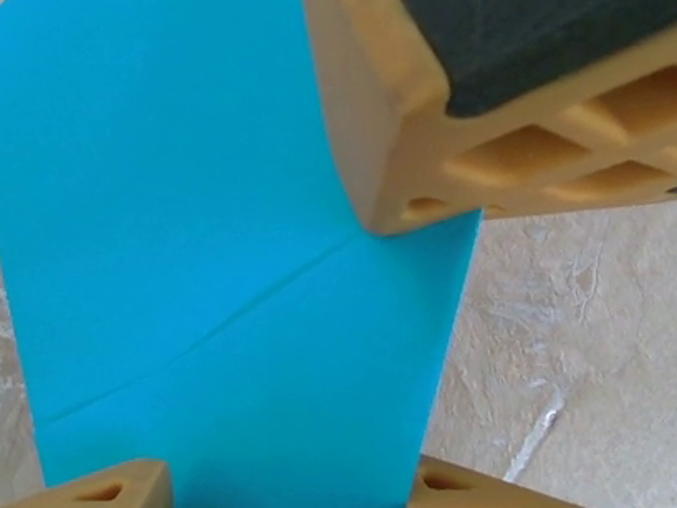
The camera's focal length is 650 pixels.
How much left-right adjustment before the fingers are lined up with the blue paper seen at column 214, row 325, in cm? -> Estimate: 0.8 cm left.
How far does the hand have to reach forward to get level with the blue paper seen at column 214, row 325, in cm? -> It's 1.8 cm.
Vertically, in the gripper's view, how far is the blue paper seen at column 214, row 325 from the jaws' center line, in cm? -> Should be 1.5 cm up.
